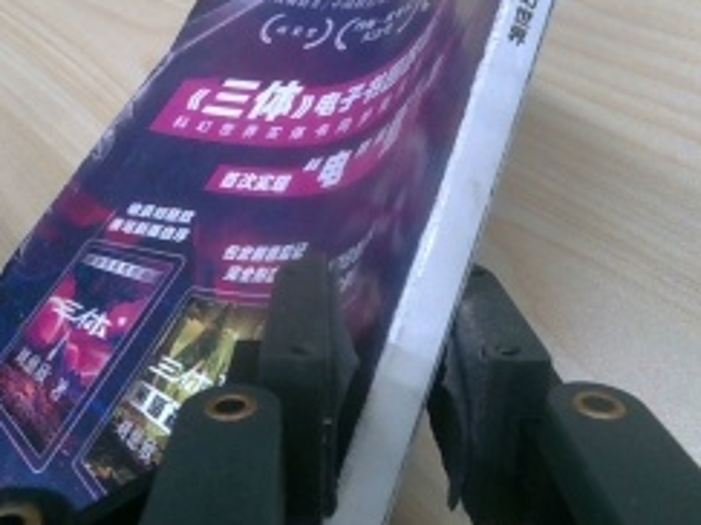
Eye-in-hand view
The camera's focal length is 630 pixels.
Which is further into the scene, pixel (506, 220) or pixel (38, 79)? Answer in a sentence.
Of pixel (506, 220) and pixel (38, 79), the one sitting further away is pixel (38, 79).
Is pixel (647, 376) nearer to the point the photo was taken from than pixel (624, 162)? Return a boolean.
true
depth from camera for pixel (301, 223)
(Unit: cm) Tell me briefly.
The camera sees pixel (301, 223) at a depth of 17.6 cm.
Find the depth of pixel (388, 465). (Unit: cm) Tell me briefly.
Pixel (388, 465) has a depth from the camera of 8.0 cm.
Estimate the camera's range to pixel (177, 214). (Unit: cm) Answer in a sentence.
The distance from the camera to pixel (177, 214) comes out to 19.3 cm.
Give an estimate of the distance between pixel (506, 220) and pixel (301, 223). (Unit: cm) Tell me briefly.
The distance from pixel (506, 220) to pixel (301, 223) is 5.7 cm.
